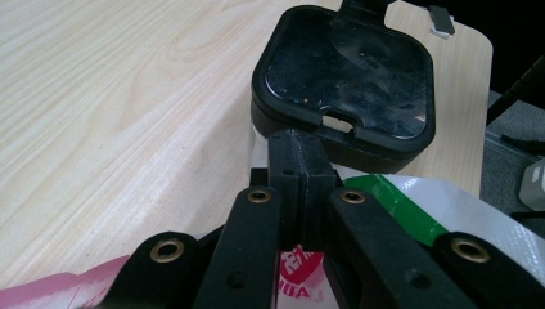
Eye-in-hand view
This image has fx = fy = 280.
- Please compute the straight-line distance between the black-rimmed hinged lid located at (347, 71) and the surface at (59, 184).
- Roughly 17.4cm
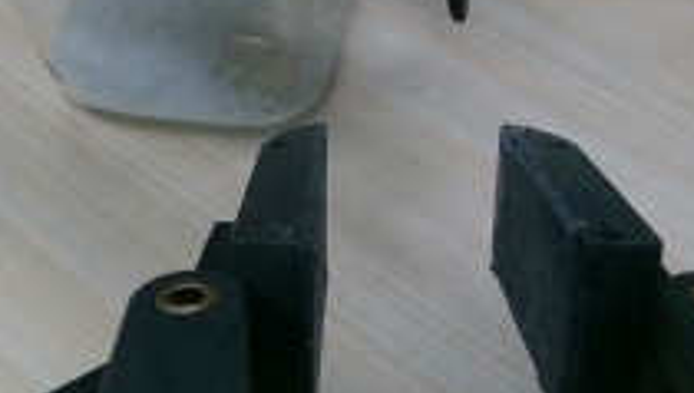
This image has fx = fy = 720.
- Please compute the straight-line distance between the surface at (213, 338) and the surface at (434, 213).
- Roughly 10.6cm
